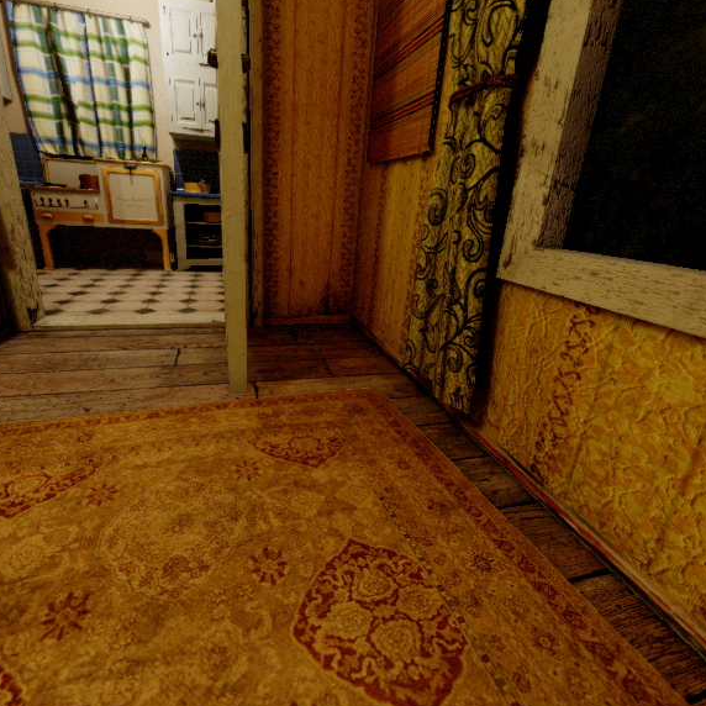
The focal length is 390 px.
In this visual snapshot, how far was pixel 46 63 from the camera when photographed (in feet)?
12.1

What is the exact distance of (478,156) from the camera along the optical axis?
1.21 meters

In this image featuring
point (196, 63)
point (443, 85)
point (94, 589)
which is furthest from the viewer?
point (196, 63)

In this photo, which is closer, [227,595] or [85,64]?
[227,595]

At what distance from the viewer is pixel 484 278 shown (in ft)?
4.14

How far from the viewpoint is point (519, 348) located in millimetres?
1249

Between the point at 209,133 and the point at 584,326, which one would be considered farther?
the point at 209,133

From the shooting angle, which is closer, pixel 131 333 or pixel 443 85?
pixel 443 85

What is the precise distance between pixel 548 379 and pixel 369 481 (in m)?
0.59

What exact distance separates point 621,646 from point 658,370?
1.81 ft

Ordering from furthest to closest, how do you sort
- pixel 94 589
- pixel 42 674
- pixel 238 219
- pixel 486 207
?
pixel 238 219, pixel 486 207, pixel 94 589, pixel 42 674

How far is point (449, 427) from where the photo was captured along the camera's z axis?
1561mm

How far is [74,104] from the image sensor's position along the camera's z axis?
377cm

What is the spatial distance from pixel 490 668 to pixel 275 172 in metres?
2.40

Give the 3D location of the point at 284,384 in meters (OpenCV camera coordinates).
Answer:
(-0.32, 0.14, 1.80)

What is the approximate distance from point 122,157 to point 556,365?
474 cm

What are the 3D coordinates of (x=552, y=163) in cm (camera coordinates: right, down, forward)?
(54, -52, 109)

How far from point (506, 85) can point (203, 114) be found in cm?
369

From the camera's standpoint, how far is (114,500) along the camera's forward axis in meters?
1.03

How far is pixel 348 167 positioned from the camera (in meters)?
2.44

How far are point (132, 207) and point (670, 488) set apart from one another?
4456mm

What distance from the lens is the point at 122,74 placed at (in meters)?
3.89

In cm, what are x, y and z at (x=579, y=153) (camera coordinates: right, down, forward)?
(62, -55, 110)
